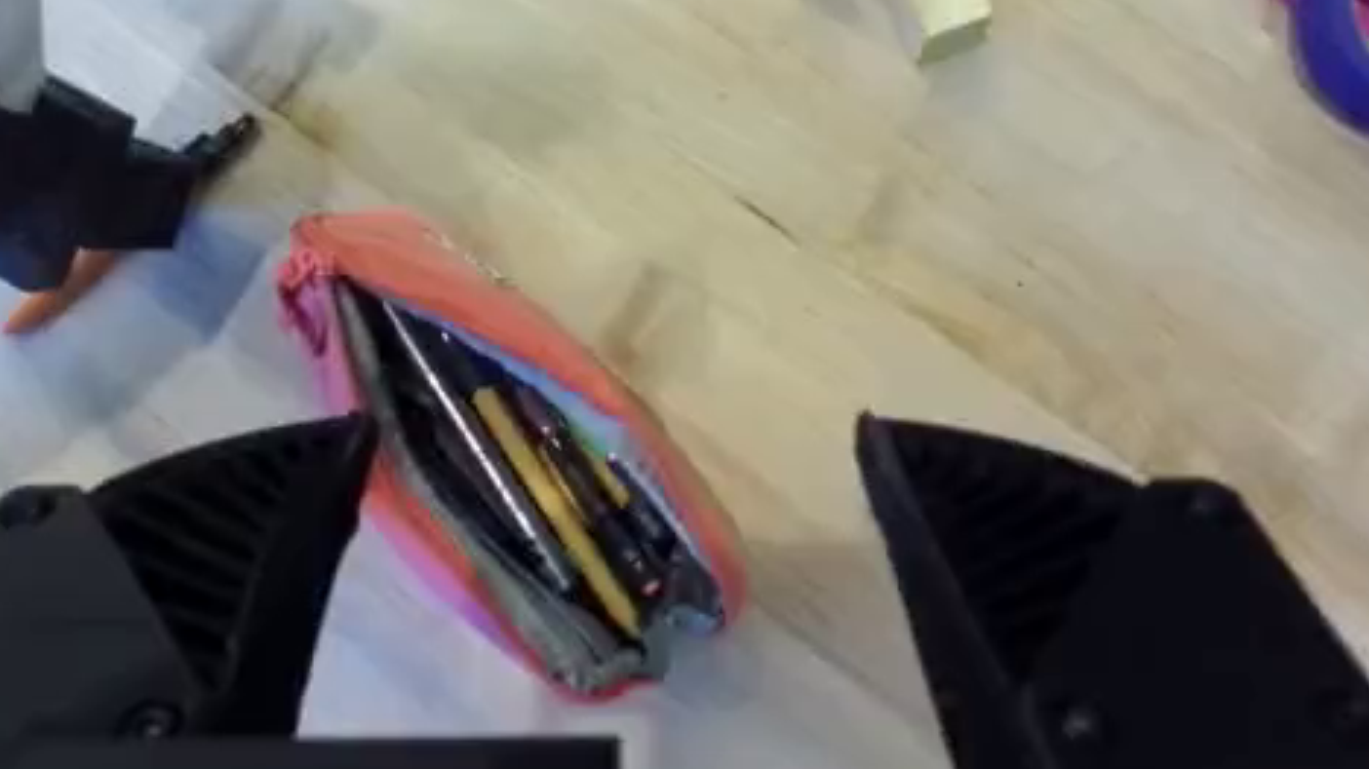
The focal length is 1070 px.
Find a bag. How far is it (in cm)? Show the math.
Pixel: (545, 507)
Edge pixels: (292, 251), (675, 634)
Span in the image = √((675 − 292)² + (634 − 251)²) = 542 px
Physical span ≈ 20.0 cm
Distance = focal length × physical span ÷ span in the image = 1070 × 20.0 ÷ 542 = 39.5 cm
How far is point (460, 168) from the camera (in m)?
0.478
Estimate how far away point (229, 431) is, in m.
0.465
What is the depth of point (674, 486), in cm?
35.4
